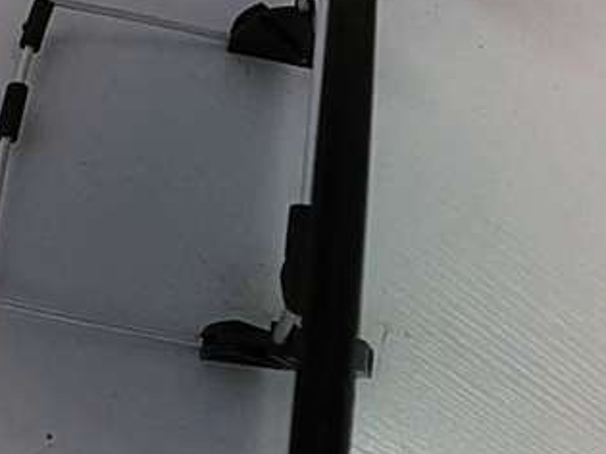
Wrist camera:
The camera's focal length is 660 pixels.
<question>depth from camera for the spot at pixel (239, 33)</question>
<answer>It's about 0.320 m away.</answer>
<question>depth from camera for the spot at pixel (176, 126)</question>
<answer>It's about 0.305 m away.</answer>
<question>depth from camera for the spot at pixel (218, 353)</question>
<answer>It's about 0.268 m away.</answer>
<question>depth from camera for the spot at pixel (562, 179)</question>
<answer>It's about 0.360 m away.</answer>
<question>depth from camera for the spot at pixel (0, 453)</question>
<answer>It's about 0.235 m away.</answer>
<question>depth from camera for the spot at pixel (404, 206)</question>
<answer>It's about 0.324 m away.</answer>
